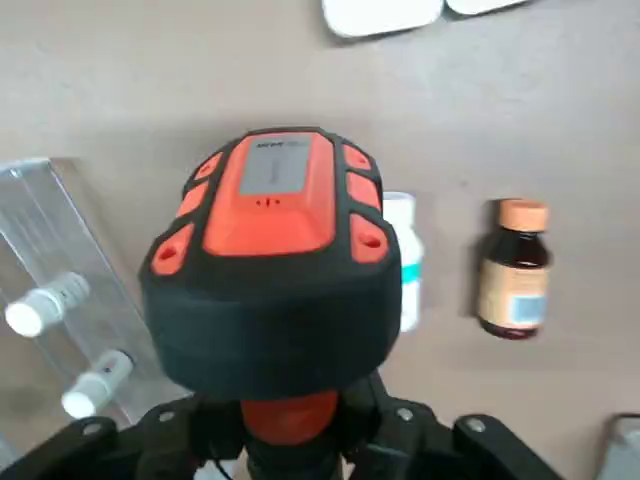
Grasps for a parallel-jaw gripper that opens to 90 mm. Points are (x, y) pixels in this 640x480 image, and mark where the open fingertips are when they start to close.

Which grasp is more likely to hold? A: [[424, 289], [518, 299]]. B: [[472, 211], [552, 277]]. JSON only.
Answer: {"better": "B", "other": "finger_hits_object"}

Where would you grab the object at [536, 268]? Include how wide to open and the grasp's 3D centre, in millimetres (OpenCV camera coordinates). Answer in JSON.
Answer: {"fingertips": [[448, 266], [569, 259]], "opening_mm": 89, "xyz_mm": [141, 14, 293]}

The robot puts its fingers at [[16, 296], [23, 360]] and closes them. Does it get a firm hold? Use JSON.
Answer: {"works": false, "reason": "slips"}

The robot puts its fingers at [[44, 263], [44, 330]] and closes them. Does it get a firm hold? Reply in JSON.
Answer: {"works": true}

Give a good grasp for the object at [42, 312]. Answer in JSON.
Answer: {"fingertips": [[30, 276], [75, 323]]}

